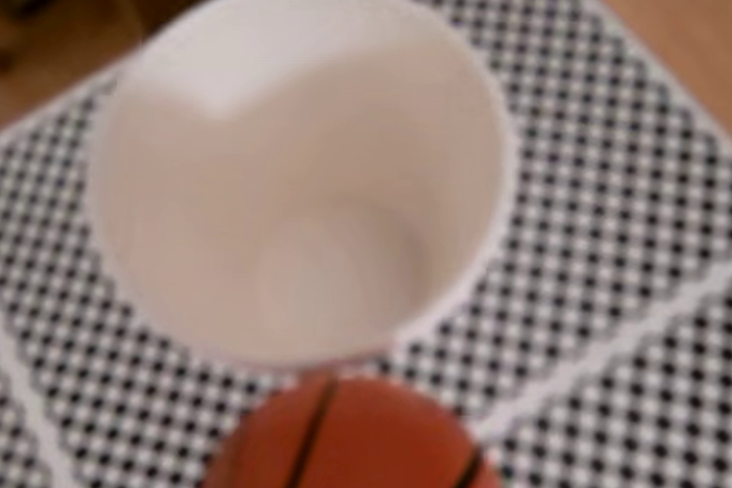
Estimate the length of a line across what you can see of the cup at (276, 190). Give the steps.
True size ~ 8.6 cm
Edges: (130, 298), (470, 49)
Size in the image = sqrt((470 - 130)**2 + (298 - 49)**2) = 421 px
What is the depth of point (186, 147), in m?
0.138
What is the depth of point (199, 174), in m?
0.142
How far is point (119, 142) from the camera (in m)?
0.121
